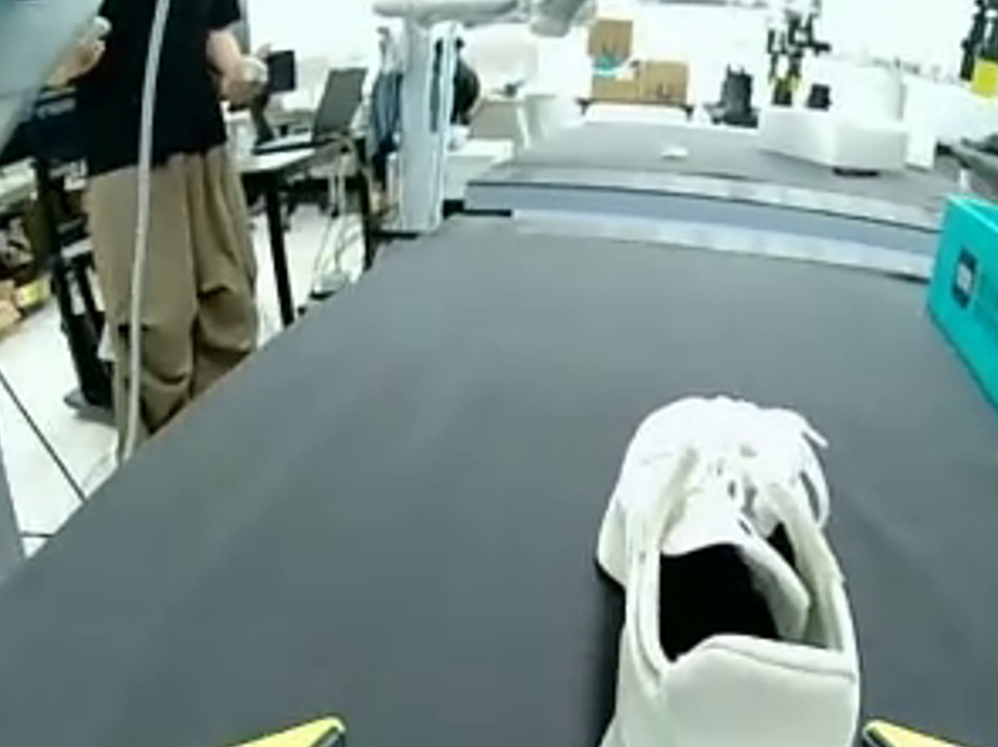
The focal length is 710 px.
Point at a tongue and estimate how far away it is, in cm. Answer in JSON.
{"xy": [708, 522], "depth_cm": 24.0}
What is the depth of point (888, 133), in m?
1.889
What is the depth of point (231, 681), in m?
0.282
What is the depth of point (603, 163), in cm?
150.6
